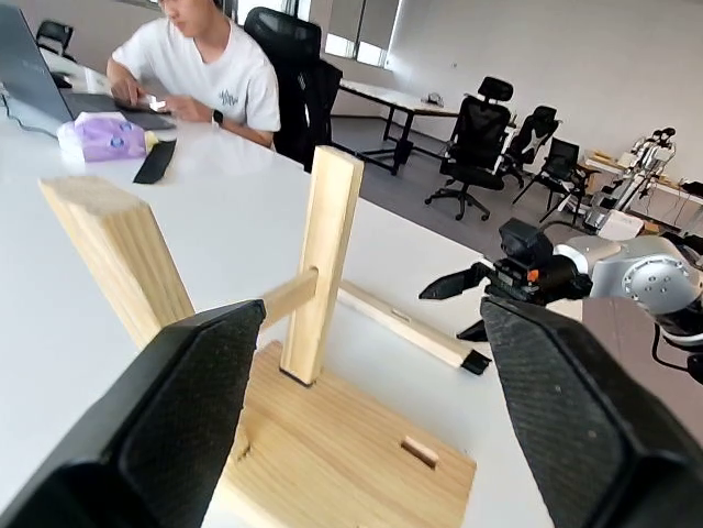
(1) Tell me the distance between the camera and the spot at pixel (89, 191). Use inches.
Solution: About 4.7 inches.
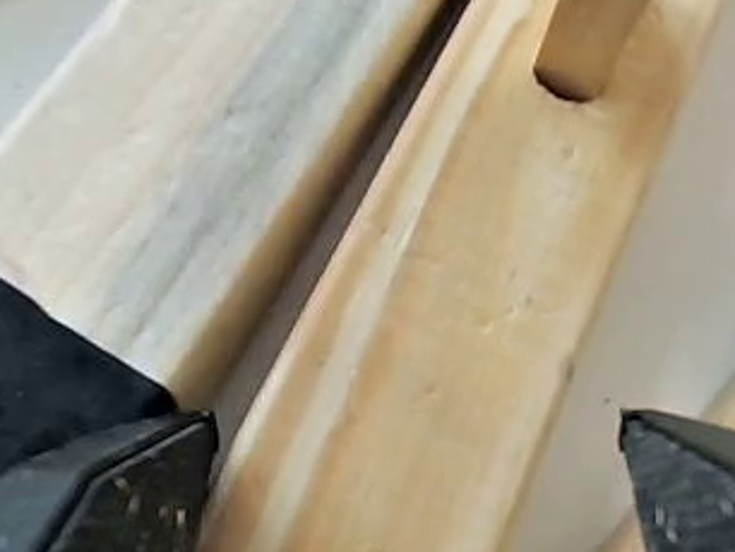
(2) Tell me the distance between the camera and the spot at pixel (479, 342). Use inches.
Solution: About 4.0 inches.
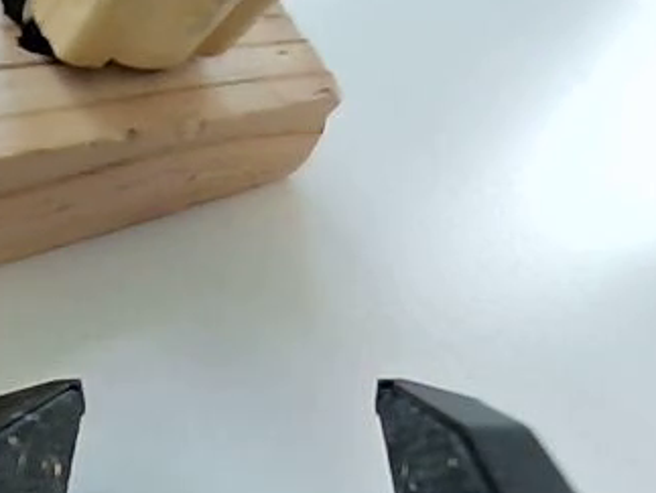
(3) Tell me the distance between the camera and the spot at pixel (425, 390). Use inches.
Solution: About 3.6 inches.
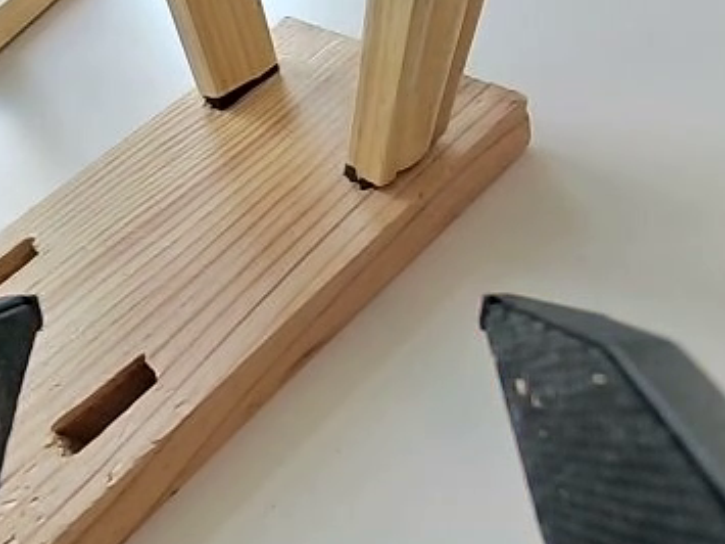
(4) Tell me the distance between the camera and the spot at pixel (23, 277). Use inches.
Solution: About 8.7 inches.
